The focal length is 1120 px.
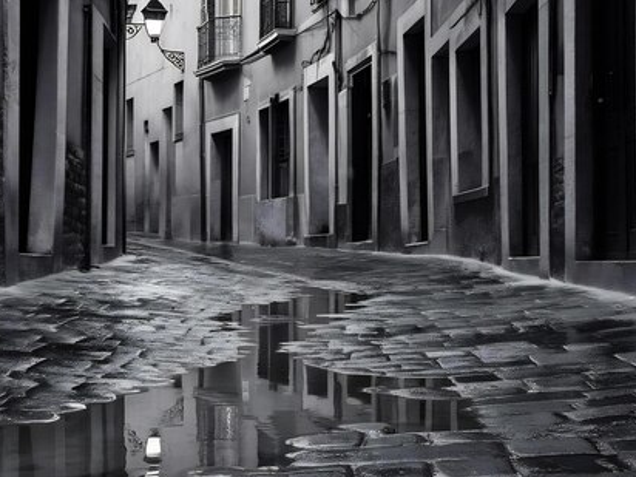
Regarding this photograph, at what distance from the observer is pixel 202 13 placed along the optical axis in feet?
83.0

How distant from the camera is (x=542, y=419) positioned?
3.85 metres

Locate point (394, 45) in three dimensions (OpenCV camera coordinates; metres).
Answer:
(1.08, -2.72, 15.82)

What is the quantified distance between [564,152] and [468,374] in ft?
14.3

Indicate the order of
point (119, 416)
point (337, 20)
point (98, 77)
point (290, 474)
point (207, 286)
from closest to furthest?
1. point (290, 474)
2. point (119, 416)
3. point (207, 286)
4. point (98, 77)
5. point (337, 20)

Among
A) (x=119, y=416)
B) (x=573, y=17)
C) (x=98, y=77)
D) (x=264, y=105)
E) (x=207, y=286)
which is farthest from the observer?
(x=264, y=105)

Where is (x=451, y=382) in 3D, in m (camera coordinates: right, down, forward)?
(0.57, 0.62, 4.80)

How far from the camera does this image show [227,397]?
4.47m

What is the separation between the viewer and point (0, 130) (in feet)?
27.8

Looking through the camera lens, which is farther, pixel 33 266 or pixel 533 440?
pixel 33 266

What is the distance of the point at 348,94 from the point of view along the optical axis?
17.6 m

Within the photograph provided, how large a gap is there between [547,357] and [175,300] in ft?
13.6

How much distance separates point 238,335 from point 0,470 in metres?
3.48

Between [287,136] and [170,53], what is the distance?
515cm

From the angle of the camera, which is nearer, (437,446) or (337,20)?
(437,446)

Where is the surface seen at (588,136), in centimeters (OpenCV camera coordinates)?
(206, -77, 854)

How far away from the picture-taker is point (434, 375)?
197 inches

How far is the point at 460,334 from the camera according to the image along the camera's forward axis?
640 centimetres

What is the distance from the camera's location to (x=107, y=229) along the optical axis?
14.1m

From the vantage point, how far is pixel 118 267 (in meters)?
12.4

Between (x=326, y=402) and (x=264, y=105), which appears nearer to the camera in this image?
(x=326, y=402)

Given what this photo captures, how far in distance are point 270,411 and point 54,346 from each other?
6.48ft

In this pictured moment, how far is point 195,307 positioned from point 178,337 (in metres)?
1.80
